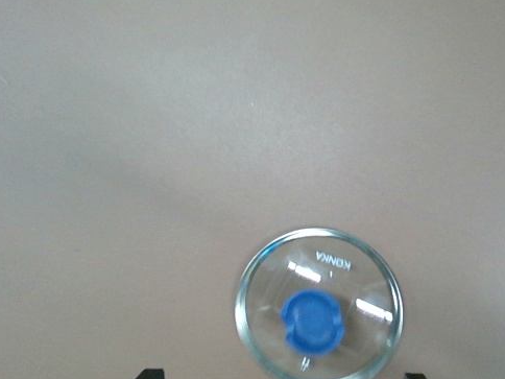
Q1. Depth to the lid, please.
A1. 372 mm

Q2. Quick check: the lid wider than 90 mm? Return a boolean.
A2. true

